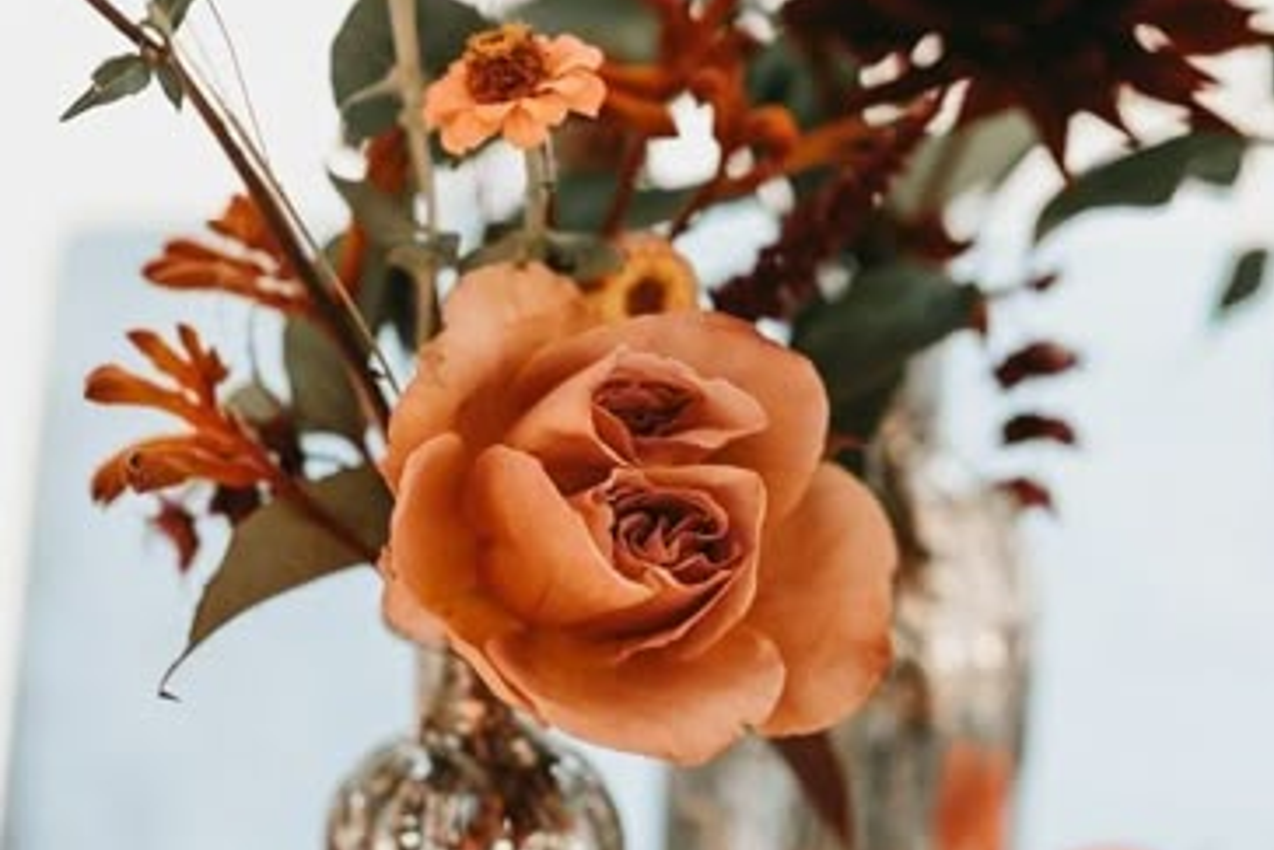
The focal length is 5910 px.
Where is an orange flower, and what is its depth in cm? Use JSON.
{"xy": [635, 522], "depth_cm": 101.7}
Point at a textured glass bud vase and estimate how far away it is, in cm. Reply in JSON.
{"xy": [904, 799], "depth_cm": 123.8}
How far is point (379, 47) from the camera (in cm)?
106.8
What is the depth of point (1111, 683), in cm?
156.9
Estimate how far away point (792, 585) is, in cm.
104.4
